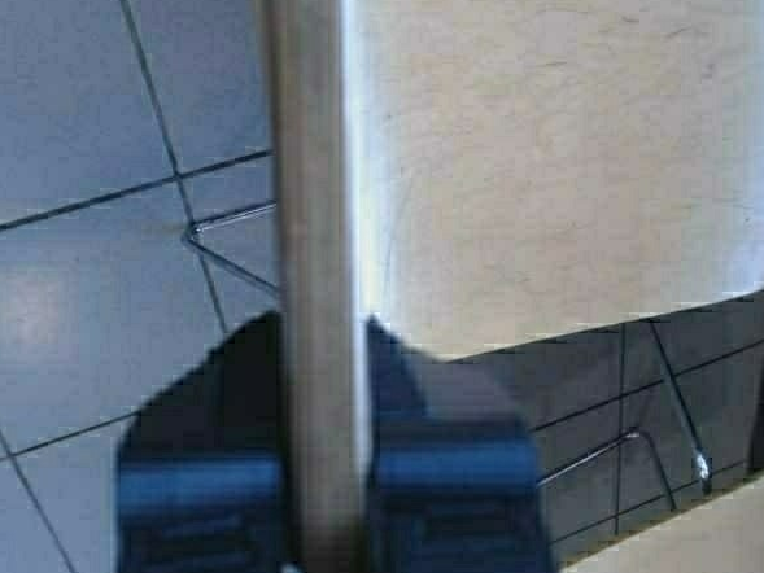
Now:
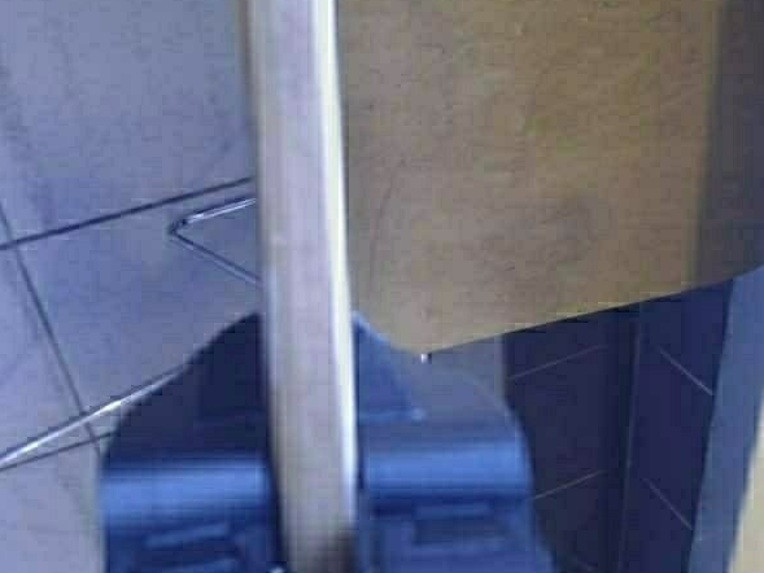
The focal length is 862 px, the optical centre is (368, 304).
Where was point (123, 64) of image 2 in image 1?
out of view
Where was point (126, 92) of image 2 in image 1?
out of view
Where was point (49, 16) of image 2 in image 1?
out of view
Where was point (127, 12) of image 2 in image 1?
out of view
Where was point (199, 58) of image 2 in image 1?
out of view
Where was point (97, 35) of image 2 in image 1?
out of view
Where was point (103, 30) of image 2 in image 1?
out of view
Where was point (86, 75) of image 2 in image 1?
out of view
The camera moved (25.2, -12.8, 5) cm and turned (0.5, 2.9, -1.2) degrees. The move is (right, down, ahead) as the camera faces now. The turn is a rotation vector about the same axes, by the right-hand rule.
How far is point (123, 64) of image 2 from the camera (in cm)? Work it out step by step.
Same point in image 1: out of view, so can't triangulate
Estimated depth ≈ 81.0 cm
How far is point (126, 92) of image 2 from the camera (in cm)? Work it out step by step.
Same point in image 1: out of view, so can't triangulate
Estimated depth ≈ 82.5 cm
